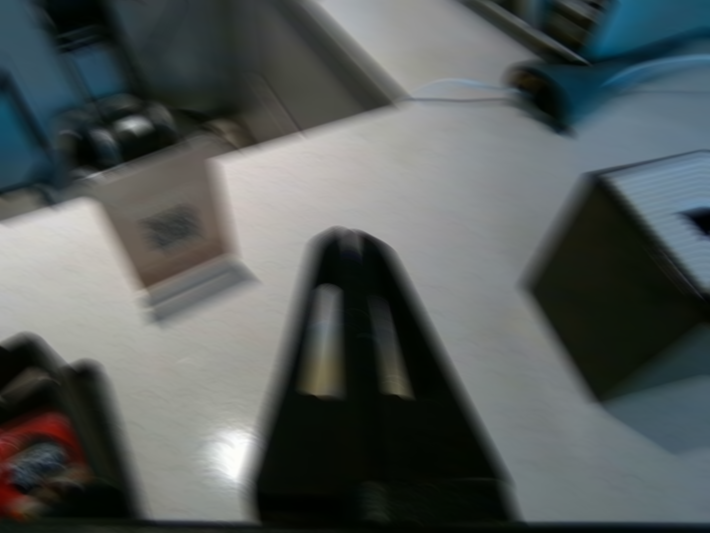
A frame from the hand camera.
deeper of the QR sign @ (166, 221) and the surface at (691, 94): the surface at (691, 94)
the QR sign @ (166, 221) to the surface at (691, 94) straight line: 79.0 centimetres
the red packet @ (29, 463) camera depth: 32.1 centimetres
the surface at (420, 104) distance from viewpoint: 70.2 centimetres
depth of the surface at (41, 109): 156.7 centimetres
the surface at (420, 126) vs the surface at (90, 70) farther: the surface at (90, 70)
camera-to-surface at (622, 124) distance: 71.0 centimetres
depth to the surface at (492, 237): 55.6 centimetres
